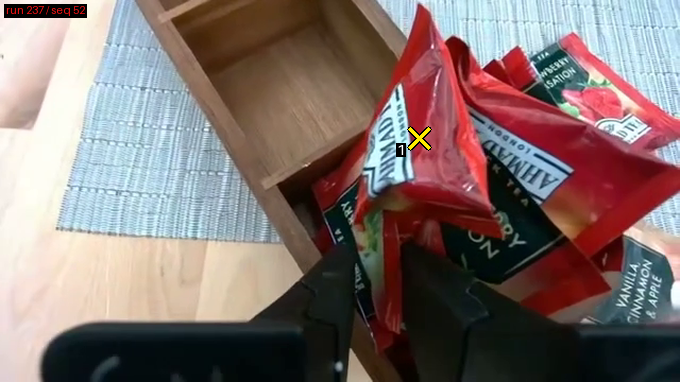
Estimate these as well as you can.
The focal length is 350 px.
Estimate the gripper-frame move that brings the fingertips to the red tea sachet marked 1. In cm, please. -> Right: 1 cm; up: 4 cm; back: 2 cm.
